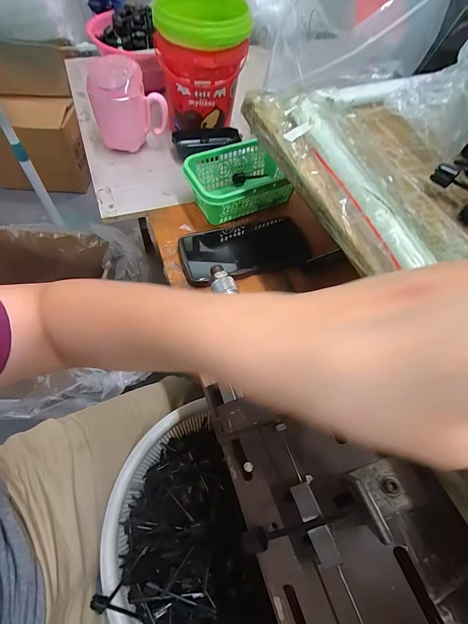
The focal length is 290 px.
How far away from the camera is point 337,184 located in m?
0.257

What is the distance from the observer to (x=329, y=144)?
277 mm

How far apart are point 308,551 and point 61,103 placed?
1.700 m

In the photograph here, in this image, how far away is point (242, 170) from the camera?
0.455 metres

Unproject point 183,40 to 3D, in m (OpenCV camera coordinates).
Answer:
(-0.070, -0.356, 0.400)

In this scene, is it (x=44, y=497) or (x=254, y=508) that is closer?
(x=254, y=508)

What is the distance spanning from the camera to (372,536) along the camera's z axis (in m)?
0.215

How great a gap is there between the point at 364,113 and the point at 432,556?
39.6 centimetres

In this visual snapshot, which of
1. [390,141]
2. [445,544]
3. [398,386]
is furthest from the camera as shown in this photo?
[390,141]

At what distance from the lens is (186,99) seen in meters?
0.458

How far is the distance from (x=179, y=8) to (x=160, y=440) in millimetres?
644

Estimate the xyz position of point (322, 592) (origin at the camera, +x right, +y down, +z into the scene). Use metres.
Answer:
(0.062, 0.202, 0.205)

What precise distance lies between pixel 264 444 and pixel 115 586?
0.293 m

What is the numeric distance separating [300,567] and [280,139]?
1.204ft

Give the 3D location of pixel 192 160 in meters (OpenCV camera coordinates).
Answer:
(-0.060, -0.205, 0.408)

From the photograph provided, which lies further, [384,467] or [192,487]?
[192,487]

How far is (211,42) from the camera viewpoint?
1.324 feet

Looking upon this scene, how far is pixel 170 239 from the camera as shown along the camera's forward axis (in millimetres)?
394

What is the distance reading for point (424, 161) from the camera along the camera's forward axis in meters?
0.297

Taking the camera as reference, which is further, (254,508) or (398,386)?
(254,508)

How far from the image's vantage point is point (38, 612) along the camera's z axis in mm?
258

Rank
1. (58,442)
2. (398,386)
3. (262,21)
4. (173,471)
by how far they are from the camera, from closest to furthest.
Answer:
1. (398,386)
2. (58,442)
3. (173,471)
4. (262,21)

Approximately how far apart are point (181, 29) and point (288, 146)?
0.858 ft
